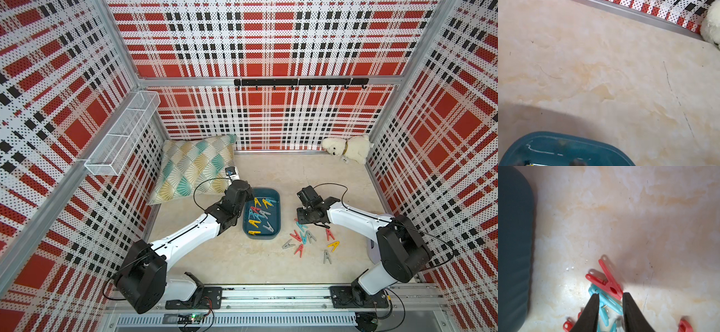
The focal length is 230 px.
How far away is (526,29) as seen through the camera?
1.250ft

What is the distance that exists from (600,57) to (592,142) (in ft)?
0.653

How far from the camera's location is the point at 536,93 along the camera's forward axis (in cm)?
33.7

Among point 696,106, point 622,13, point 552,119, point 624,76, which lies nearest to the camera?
point 552,119

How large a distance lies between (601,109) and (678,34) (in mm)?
338

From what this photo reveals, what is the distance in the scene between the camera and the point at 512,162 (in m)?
0.237

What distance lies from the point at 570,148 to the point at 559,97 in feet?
0.309

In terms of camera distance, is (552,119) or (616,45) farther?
(616,45)

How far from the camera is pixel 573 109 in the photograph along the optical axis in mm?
361

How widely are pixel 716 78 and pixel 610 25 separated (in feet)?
0.899

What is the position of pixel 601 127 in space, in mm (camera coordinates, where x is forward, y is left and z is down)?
(376, 16, 63)

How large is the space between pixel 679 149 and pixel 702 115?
0.350 ft

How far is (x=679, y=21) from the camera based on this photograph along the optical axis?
69.8 centimetres

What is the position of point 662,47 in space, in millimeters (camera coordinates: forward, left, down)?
(567, -113, -77)

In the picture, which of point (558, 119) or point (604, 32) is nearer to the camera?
point (558, 119)

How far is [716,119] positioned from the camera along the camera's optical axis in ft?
1.762

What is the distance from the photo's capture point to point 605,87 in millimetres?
419

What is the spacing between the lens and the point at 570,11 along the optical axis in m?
0.464

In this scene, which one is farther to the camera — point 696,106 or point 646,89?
point 696,106

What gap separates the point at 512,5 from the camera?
38.8 cm

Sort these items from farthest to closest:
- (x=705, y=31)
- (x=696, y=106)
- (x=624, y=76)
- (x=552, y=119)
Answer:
1. (x=705, y=31)
2. (x=696, y=106)
3. (x=624, y=76)
4. (x=552, y=119)

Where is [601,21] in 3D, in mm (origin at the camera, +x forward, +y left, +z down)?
(502, 16, -126)

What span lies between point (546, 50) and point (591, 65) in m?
0.086
